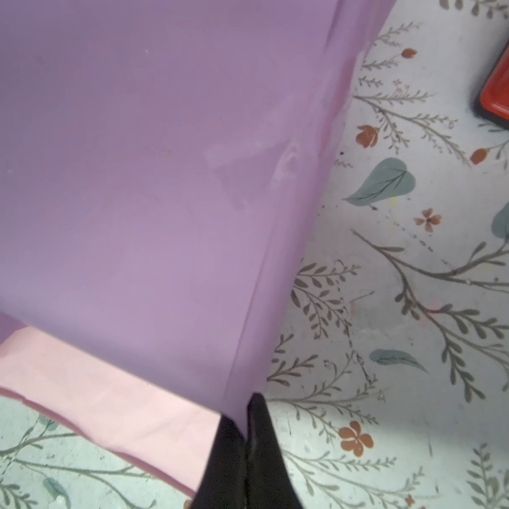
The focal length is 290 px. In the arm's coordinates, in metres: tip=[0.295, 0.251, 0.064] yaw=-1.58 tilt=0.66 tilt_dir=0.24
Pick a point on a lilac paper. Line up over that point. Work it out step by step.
Lilac paper: at (109, 193)
Spot straight below the gripper: (262, 373)
Error right in the image ≈ -0.034 m
Error up in the image ≈ 0.064 m
Image right, in the arm's axes = (cos(yaw), sin(yaw)) = (cos(-1.58), sin(-1.58)) = (-0.009, -1.000)
Image up, in the arm's axes = (-sin(yaw), cos(yaw)) = (1.000, -0.009)
Move = error right × image right + error up × image up = -0.034 × (-0.009, -1.000) + 0.064 × (1.000, -0.009) = (0.064, 0.033) m
Target = tip + move = (0.295, 0.251) + (0.064, 0.033) = (0.359, 0.284) m
Distance to move = √(0.064² + 0.033²) = 0.072 m
Lined up before the move (within 0.02 m)? 0.072 ≥ 0.02, so no
